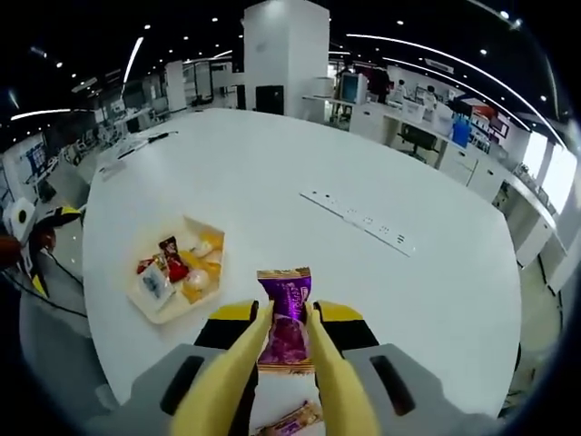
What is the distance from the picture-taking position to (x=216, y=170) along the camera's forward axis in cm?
55.9

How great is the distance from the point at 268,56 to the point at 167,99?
14.941ft

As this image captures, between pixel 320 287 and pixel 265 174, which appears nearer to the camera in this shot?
pixel 320 287

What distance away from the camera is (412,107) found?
58.05 inches

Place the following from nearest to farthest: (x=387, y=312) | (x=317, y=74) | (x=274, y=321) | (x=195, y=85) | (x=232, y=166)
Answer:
1. (x=274, y=321)
2. (x=387, y=312)
3. (x=232, y=166)
4. (x=317, y=74)
5. (x=195, y=85)

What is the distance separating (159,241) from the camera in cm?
32.6

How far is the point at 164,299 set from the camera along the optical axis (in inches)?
9.29

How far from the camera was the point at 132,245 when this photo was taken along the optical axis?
0.33 meters

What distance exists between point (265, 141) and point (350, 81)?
1868mm

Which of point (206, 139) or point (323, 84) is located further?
point (323, 84)

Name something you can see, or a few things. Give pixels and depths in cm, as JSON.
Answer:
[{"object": "wrapped snack", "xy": [287, 313], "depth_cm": 10.8}, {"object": "beige hexagonal tray", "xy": [154, 313], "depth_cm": 21.3}, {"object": "white table", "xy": [300, 227], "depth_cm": 38.3}]

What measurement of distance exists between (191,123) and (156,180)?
2.718 feet

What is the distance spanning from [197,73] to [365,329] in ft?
23.83

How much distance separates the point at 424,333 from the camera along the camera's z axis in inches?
8.11

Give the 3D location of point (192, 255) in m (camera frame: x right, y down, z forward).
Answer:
(-0.161, 0.062, 0.294)

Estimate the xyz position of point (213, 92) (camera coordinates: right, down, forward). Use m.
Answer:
(-2.453, -4.203, 5.012)

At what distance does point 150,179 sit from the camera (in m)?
0.54

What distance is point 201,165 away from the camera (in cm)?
59.1
